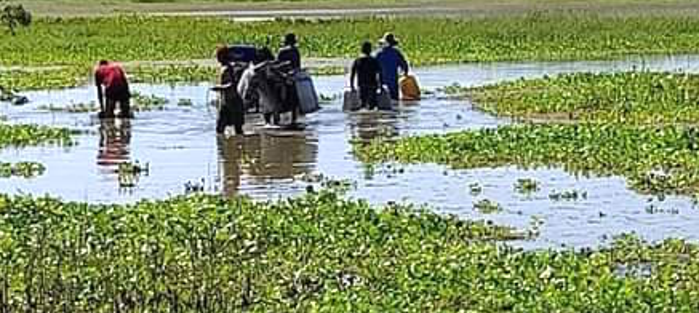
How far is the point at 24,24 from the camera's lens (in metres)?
6.76

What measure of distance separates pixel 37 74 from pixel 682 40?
18937mm

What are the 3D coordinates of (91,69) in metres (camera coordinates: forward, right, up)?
(40.45, -6.09, 2.06)

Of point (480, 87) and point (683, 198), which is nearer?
point (683, 198)

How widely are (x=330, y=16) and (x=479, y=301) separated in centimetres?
5976

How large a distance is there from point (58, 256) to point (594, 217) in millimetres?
5352

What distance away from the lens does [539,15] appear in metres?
61.9

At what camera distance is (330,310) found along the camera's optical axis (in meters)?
10.8

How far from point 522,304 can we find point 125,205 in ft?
22.9

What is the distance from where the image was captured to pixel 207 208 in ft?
49.8

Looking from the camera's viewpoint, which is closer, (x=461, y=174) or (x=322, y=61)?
(x=461, y=174)

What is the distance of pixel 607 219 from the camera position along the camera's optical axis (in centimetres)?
1552

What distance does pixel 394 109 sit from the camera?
28136mm

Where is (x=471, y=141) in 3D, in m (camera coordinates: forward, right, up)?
(21.38, 1.53, 0.19)

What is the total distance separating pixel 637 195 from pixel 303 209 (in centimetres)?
377

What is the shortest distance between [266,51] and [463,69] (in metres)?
13.3

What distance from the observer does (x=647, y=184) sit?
17614mm

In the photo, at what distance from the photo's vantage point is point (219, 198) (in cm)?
1627

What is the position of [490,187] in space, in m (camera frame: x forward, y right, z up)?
(17.99, 1.49, -0.33)

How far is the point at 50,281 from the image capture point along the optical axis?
11.7 metres

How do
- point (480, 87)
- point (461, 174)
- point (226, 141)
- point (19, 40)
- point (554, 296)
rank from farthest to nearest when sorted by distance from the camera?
point (19, 40)
point (480, 87)
point (226, 141)
point (461, 174)
point (554, 296)

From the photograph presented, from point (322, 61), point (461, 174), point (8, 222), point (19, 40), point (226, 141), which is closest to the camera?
point (8, 222)
